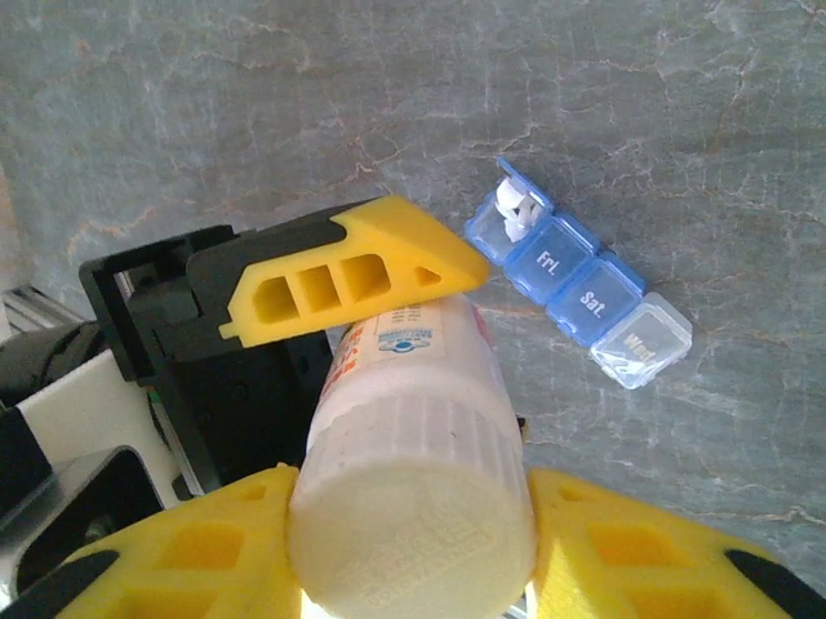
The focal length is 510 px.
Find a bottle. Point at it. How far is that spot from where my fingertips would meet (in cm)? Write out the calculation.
Where the fingertips would meet: pixel (420, 494), depth: about 9.3 cm
Bottle: pixel (411, 516), depth: about 7.3 cm
Ahead = object depth - fingertip depth = 7.3 - 9.3 = -2.0 cm
Right of the fingertips: about -0.1 cm
Down from the fingertips: about -0.5 cm
Straight-line distance = sqrt(ahead^2 + right^2 + down^2) = sqrt((-2.0)^2 + (-0.1)^2 + (-0.5)^2) = 2.1 cm
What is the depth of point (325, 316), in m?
0.123
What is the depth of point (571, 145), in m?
0.237
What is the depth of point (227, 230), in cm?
16.0
